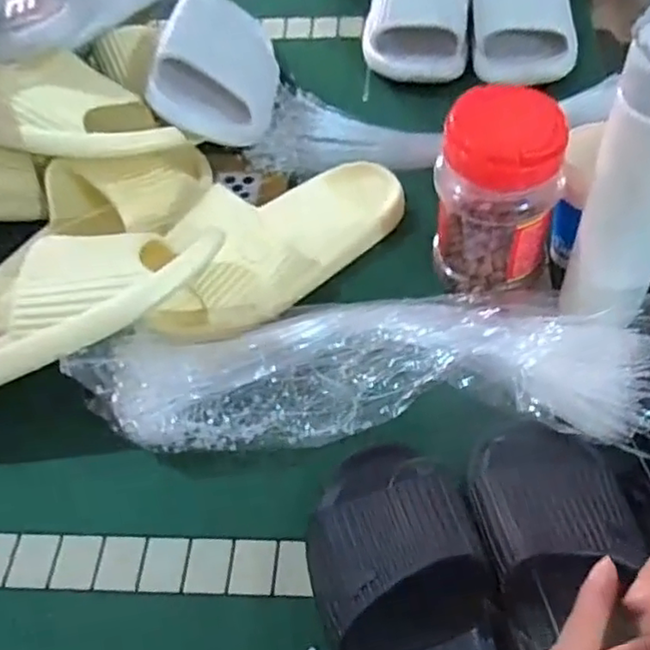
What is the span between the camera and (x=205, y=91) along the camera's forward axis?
0.653 metres

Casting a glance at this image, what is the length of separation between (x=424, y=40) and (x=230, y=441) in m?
0.514

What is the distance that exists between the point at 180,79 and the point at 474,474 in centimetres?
44.3

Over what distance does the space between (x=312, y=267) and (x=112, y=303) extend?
0.185 m

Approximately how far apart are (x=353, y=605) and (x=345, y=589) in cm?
1.4

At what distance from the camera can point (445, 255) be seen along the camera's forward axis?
55.9 centimetres

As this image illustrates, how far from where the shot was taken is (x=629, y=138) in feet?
1.336

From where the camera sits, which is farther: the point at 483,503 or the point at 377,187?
the point at 377,187

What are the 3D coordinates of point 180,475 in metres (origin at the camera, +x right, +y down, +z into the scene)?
(-0.106, 0.116, 0.477)

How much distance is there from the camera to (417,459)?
443 mm

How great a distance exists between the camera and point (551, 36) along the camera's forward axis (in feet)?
2.444

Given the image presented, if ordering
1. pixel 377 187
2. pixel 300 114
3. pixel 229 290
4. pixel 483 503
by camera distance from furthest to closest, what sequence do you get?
pixel 300 114 > pixel 377 187 > pixel 229 290 > pixel 483 503

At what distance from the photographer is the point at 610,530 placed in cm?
35.2

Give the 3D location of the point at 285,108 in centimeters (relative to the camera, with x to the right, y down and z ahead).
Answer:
(-3.5, -20.6, 73.8)

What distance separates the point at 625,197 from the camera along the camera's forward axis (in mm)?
426

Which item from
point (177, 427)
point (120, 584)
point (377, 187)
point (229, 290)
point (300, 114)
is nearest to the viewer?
point (120, 584)

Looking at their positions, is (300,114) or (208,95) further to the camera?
(300,114)

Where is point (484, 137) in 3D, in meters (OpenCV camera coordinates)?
(0.112, -0.119, 0.473)

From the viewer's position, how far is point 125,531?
449mm

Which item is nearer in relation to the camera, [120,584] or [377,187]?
[120,584]

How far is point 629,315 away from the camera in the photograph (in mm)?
456

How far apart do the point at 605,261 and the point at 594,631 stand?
12.10 inches

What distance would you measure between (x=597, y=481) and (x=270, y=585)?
23.0 centimetres
